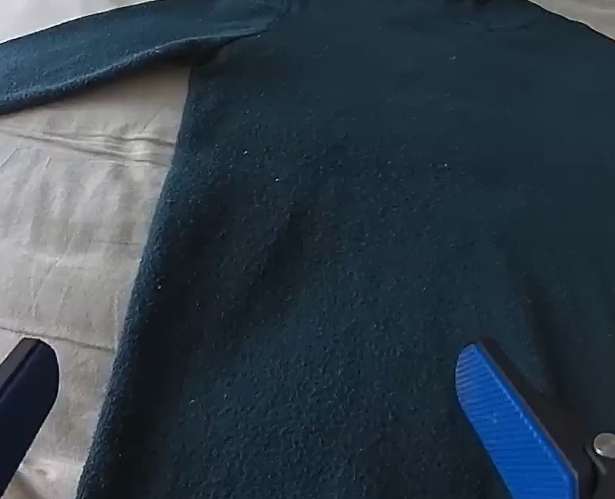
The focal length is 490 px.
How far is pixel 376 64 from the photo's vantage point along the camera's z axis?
0.357 meters

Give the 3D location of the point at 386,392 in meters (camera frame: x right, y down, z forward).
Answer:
(0.036, 0.064, 0.209)

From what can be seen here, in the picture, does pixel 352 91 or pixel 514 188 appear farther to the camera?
pixel 352 91

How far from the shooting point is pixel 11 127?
29.3 cm

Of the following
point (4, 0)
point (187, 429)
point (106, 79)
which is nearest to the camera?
point (187, 429)

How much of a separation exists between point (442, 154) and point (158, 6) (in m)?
0.293

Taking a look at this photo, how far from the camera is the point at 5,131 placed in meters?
0.290

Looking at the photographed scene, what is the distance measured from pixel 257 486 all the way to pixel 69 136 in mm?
246

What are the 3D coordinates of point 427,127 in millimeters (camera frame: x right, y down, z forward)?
(84, -82, 323)

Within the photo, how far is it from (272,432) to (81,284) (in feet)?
0.398

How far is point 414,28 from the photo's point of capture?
1.279 ft

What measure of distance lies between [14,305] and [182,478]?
0.125 m

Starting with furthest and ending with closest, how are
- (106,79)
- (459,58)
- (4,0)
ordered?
1. (4,0)
2. (459,58)
3. (106,79)

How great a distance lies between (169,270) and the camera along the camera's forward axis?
9.29 inches

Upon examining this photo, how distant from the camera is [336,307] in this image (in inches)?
9.30

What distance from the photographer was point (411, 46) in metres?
0.374

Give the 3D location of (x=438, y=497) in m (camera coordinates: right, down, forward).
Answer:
(0.057, 0.104, 0.181)

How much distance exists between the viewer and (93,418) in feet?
0.637

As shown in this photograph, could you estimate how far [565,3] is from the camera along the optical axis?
505 mm

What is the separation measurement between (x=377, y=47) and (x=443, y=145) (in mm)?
116

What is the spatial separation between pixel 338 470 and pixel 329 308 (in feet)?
0.262

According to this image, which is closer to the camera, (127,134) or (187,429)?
(187,429)

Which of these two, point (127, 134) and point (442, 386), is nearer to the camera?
point (442, 386)
